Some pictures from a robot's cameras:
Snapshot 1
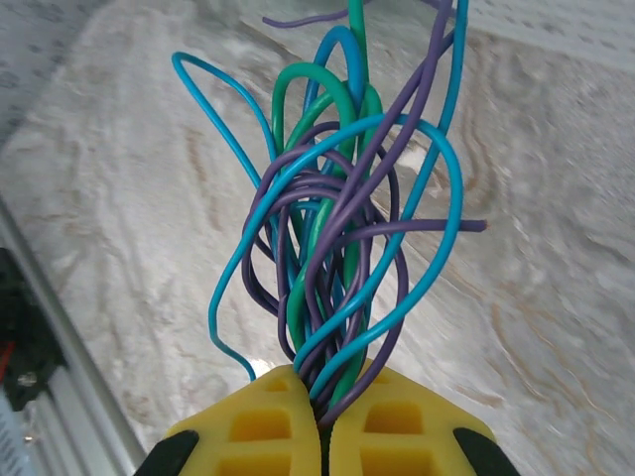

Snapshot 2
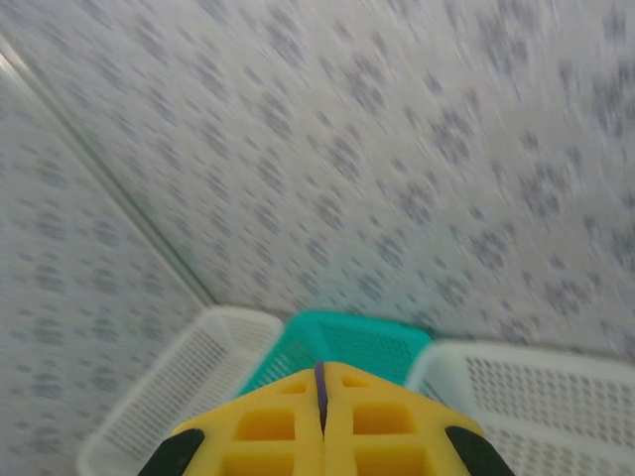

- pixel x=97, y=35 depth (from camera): 0.475m
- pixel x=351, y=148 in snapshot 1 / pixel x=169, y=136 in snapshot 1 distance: 0.349m
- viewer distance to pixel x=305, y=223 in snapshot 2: 0.513m
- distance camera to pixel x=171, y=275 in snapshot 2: 0.788m
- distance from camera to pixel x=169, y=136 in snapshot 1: 0.380m
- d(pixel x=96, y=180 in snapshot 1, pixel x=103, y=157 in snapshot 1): 0.027m
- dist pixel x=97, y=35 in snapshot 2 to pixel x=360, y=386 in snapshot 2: 0.563m
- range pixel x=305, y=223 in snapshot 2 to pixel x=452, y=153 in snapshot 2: 0.227m
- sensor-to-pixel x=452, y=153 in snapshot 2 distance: 0.339m
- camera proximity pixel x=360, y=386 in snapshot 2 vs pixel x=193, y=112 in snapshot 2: pixel x=360, y=386 in snapshot 2
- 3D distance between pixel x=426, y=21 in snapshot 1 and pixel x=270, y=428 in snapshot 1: 0.301m
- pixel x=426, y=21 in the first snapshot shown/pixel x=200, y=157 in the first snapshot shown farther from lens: pixel x=200, y=157 in the first snapshot shown
